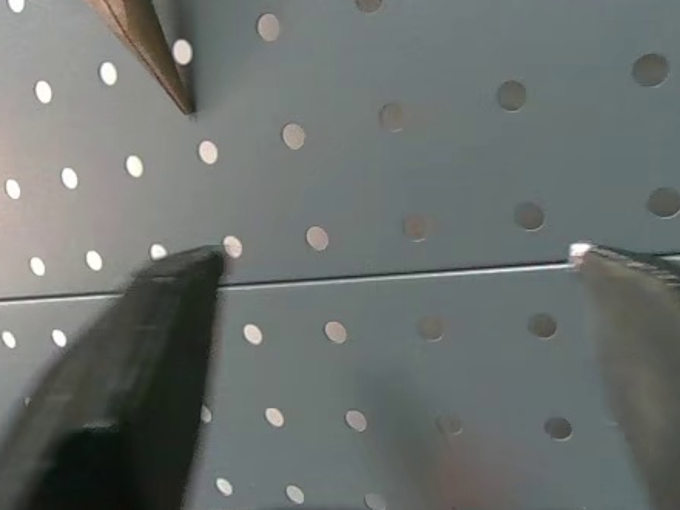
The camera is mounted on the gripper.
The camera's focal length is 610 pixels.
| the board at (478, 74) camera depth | 125 millimeters |
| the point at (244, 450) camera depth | 190 millimeters |
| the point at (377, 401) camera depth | 166 millimeters |
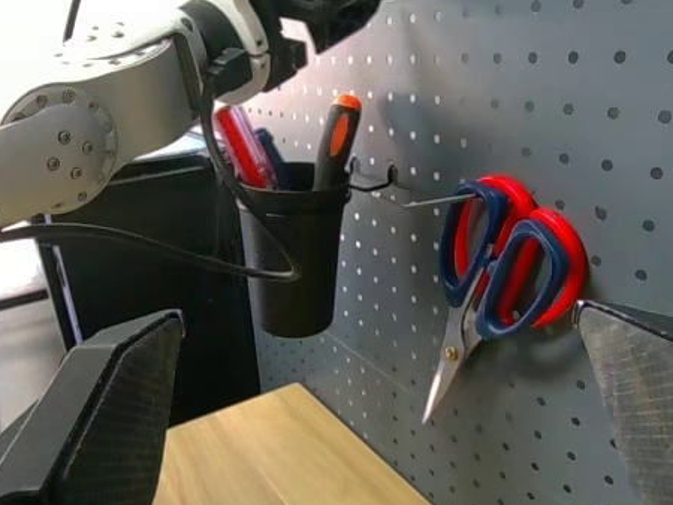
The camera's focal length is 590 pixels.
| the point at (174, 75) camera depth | 273 millimeters |
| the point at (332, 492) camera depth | 499 millimeters |
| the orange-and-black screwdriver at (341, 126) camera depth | 373 millimeters |
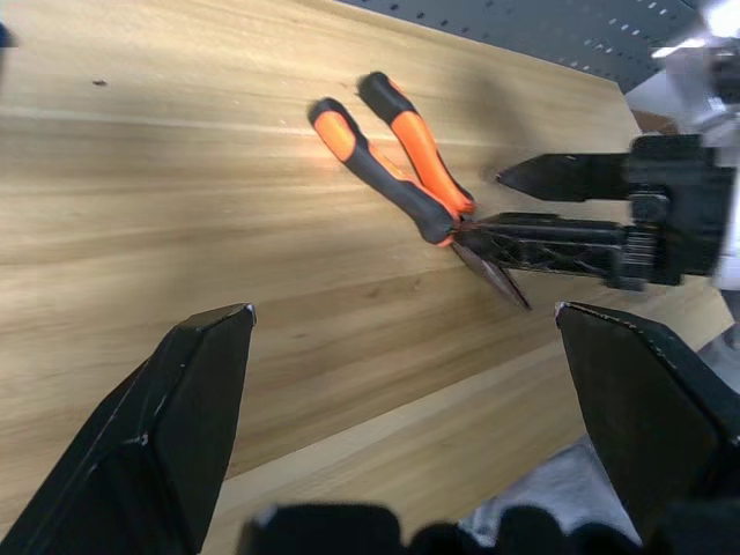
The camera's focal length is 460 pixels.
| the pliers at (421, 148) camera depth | 254 millimeters |
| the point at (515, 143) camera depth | 329 millimeters |
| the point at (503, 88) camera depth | 349 millimeters |
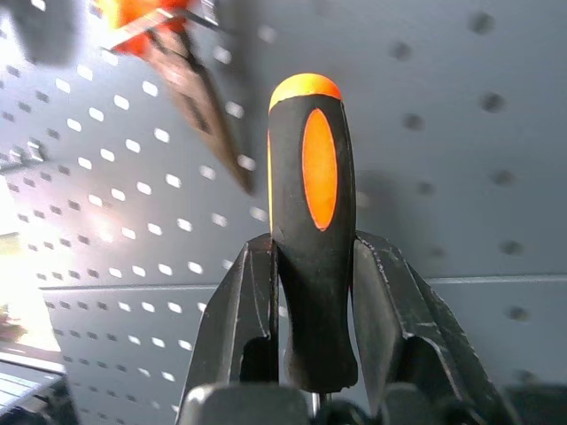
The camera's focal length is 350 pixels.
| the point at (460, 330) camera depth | 65 millimeters |
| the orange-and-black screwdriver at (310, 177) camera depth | 86 millimeters |
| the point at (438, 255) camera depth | 143 millimeters |
